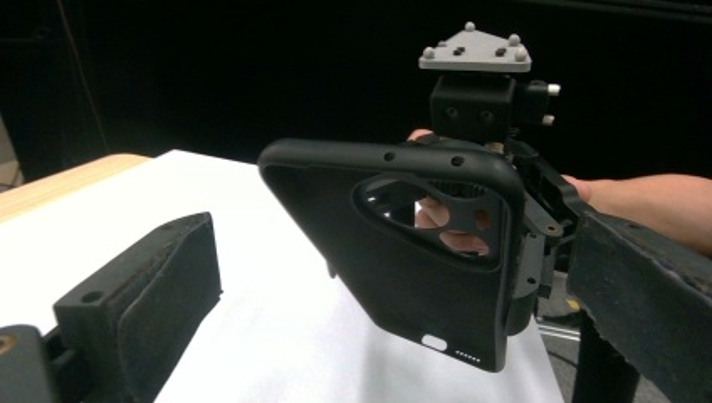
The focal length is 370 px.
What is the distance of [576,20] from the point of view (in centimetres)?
71.6

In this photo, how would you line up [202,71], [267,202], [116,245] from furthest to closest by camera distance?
[202,71], [267,202], [116,245]

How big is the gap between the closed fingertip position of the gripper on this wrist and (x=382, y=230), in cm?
1.5

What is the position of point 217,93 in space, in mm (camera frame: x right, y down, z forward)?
(-474, -370, 1240)

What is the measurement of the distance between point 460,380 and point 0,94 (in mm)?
1403

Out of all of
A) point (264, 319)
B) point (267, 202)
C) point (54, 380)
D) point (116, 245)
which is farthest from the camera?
point (267, 202)

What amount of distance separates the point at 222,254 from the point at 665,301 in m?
0.338

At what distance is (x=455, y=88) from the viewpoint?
0.633 ft

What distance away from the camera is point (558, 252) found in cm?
15.7

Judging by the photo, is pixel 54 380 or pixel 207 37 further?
pixel 207 37

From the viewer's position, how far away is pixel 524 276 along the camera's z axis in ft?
0.458

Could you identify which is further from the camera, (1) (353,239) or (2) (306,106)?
(2) (306,106)

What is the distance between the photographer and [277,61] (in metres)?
1.130

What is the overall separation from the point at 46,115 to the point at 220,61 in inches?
22.77

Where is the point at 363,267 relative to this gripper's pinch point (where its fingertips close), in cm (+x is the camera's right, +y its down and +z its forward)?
(-0.7, 2.1, 4.3)

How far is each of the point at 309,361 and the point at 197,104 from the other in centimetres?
124.7

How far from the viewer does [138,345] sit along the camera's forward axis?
61 mm

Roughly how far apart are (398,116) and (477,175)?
3.322 feet

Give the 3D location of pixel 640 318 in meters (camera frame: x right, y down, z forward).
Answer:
(0.053, 0.022, 0.068)

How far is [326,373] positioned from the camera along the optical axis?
242 millimetres

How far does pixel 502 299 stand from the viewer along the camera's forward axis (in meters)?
0.128

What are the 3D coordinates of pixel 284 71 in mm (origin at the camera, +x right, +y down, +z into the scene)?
(-224, -407, 1137)

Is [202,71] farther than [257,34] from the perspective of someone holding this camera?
Yes

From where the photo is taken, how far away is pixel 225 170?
0.524m

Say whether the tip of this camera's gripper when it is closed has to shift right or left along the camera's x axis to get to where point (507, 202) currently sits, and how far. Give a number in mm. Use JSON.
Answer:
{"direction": "right", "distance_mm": 27}

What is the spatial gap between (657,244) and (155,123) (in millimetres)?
1559

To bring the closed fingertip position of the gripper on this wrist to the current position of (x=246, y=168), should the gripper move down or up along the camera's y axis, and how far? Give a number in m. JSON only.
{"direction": "up", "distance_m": 0.056}
